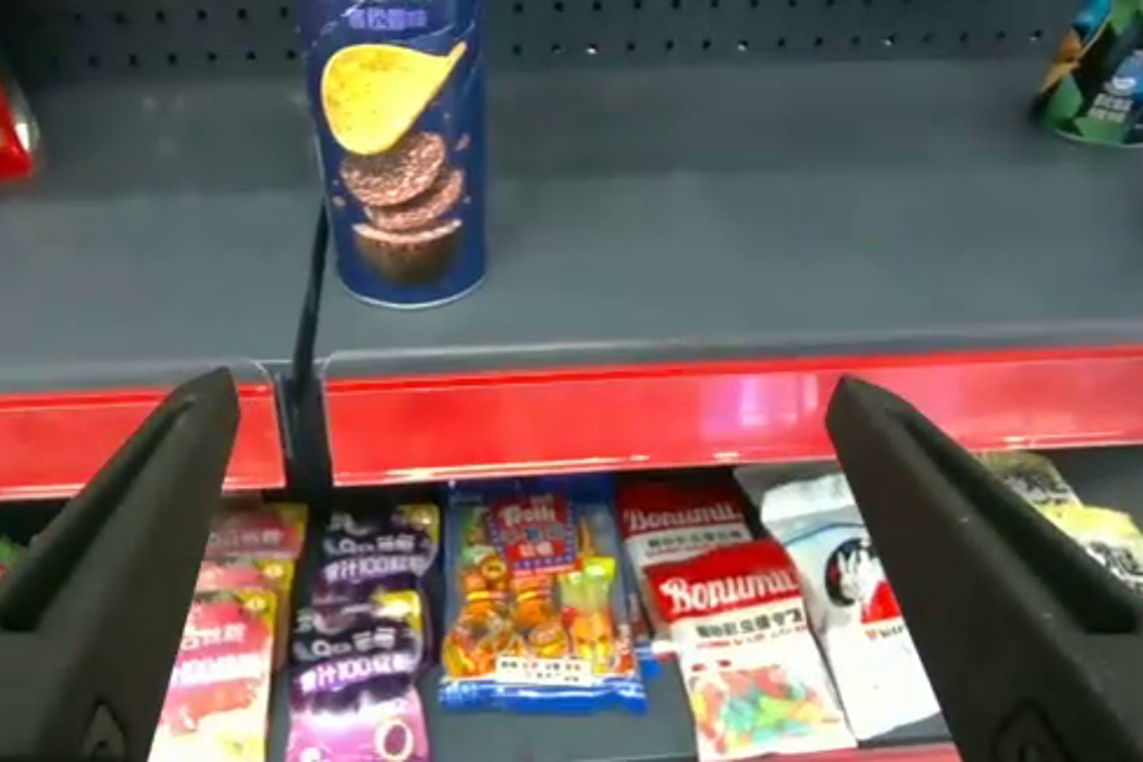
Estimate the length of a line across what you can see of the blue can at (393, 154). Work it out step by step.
Actual span ≈ 5.9 cm
Endpoints: (319, 154), (485, 154)
Span in pixels = 485 - 319 = 166 px
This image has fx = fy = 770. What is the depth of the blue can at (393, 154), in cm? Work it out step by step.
Distance = focal length * actual span / span in pixels = 770 * 5.9 / 166 = 27.4 cm
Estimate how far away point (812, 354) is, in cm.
28.8
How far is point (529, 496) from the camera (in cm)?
71.1
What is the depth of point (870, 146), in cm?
41.2
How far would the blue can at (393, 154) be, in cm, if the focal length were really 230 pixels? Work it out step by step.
Distance = focal length * actual span / span in pixels = 230 * 5.9 / 166 = 8.2 cm
